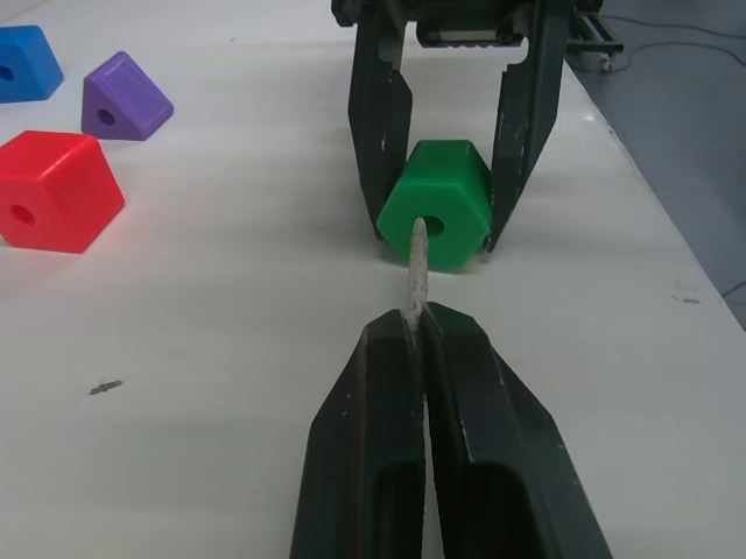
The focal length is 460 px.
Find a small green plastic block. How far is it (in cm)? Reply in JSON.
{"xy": [441, 186], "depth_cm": 12.4}
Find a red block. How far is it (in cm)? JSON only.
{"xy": [61, 197], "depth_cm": 14.1}
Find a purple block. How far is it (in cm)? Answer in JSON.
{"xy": [125, 107], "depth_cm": 19.6}
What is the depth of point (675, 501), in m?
0.092
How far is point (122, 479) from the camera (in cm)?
9.9
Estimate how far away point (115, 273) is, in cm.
14.6
